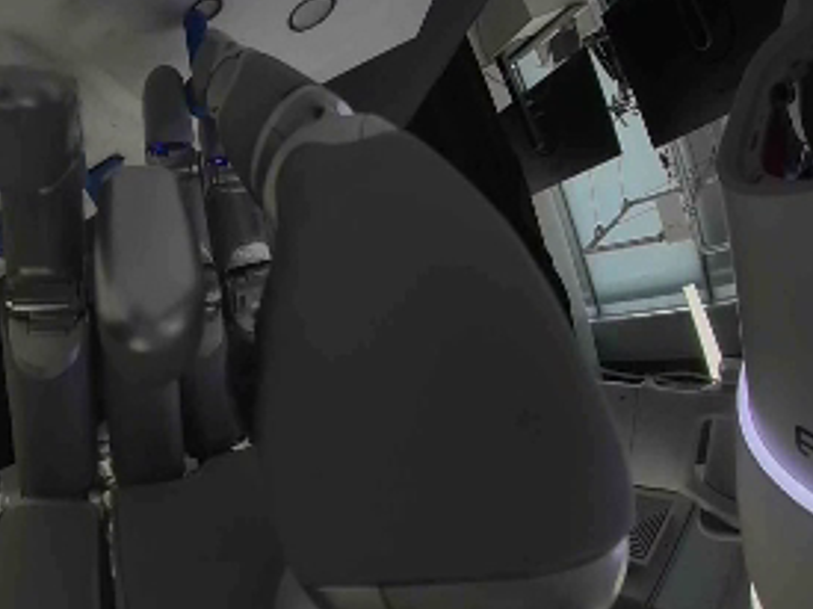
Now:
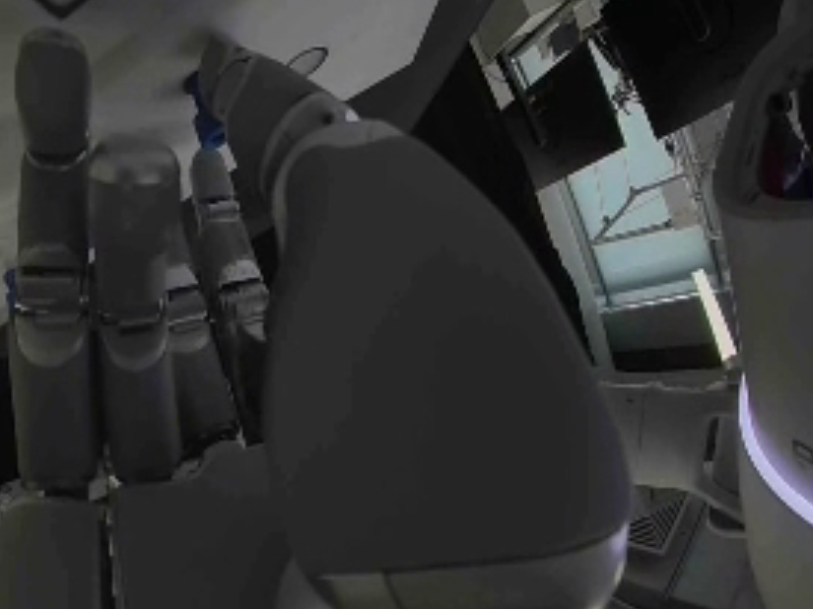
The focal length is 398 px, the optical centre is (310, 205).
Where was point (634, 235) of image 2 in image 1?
[626, 245]
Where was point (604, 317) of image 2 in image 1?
[594, 327]
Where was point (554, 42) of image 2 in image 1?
[553, 49]
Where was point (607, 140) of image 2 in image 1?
[604, 147]
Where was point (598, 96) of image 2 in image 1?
[597, 103]
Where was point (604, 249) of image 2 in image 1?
[596, 259]
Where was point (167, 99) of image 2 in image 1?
[170, 29]
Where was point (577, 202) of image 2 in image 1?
[571, 211]
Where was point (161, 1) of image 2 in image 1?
out of view
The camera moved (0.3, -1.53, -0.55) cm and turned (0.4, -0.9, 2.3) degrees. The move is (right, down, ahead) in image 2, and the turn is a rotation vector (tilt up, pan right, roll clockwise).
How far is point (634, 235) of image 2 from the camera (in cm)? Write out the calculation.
Match in image 1: (626, 245)
Lens distortion: too large to triangulate
Estimated depth ~ 290.2 cm
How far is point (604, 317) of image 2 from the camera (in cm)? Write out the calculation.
Match in image 1: (594, 327)
Lens distortion: too large to triangulate
Estimated depth ~ 346.9 cm
